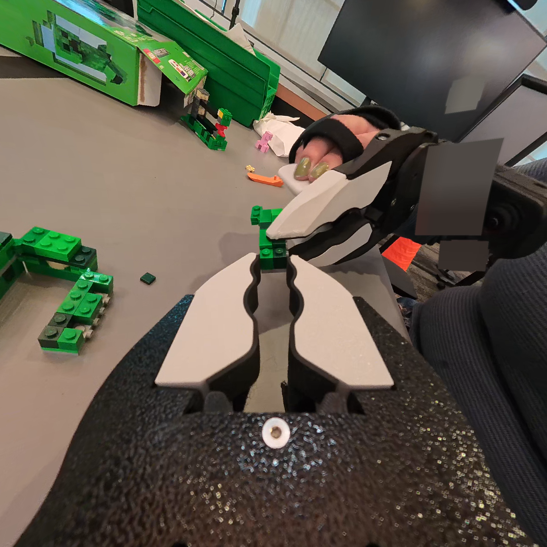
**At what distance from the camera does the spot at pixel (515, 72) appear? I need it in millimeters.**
2080 millimeters

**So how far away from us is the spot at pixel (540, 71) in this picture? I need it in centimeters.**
297.7 centimeters

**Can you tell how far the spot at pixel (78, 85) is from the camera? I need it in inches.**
13.0 inches

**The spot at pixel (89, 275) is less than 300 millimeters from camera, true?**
yes

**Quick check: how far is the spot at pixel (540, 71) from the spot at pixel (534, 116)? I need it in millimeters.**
4030 millimeters

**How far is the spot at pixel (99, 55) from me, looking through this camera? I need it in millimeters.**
313 millimeters

